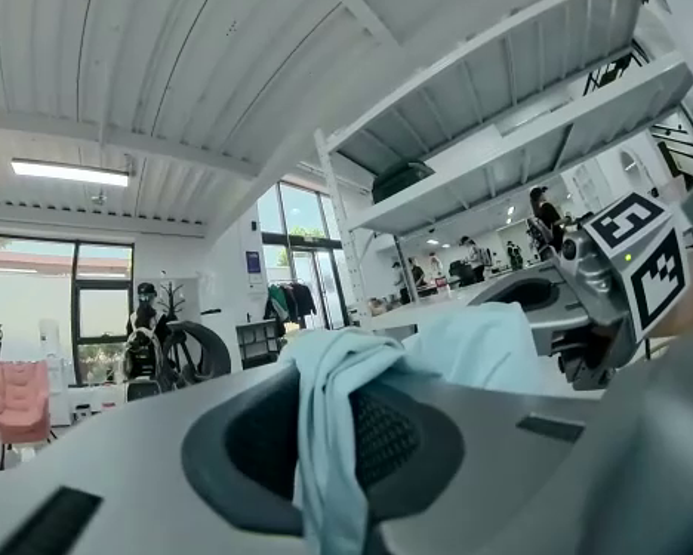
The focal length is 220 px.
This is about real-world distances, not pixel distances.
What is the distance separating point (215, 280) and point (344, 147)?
3359 millimetres

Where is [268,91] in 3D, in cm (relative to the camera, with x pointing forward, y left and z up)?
(140.5, 61.2, 156.0)

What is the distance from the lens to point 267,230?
16.009ft

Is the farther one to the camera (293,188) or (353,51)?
(293,188)

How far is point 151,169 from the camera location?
1.737 meters

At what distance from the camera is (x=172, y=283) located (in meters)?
2.458

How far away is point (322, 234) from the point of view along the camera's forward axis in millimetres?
6443

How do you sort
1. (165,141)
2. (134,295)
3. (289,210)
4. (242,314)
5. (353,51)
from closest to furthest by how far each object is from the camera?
1. (353,51)
2. (165,141)
3. (134,295)
4. (242,314)
5. (289,210)

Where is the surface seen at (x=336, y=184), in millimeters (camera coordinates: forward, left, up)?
(971, 37, 429)

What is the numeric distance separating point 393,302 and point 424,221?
593.7 cm

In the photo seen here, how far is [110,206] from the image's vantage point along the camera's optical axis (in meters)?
1.980

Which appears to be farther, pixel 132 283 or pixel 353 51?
pixel 132 283

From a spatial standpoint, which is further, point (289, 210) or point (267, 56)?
point (289, 210)

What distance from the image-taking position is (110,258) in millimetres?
2316

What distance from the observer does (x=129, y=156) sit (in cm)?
142.3

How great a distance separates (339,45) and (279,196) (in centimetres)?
463.9

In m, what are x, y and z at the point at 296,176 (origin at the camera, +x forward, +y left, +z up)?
(5.774, 1.363, 2.844)

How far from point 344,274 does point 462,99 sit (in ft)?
19.479

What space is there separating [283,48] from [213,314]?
3.313 metres

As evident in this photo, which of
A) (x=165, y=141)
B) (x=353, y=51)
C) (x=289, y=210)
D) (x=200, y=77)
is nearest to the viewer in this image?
(x=200, y=77)

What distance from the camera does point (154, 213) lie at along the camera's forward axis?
257.6 cm

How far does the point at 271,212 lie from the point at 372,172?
438.7 cm

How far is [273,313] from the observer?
405.8 centimetres
